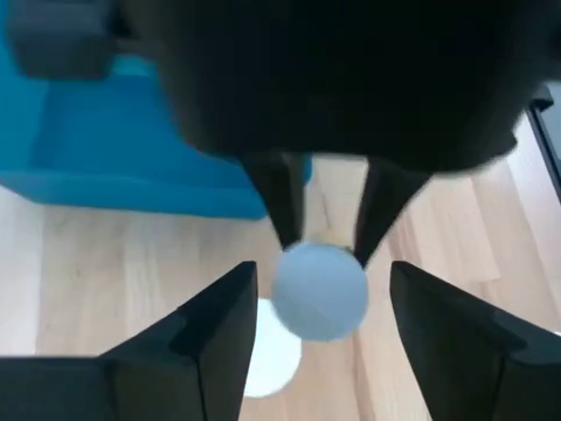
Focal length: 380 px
d(the surface at (400, 109), the surface at (317, 177)) (millimetres) = 251
d(the surface at (486, 181), the surface at (512, 197)) (millimetres) = 27
d(the surface at (251, 223), the surface at (149, 215)) (millimetres) = 69
the surface at (171, 89) depth estimate (millimetres) = 49
the surface at (400, 109) depth from viewpoint (millimetres) = 42
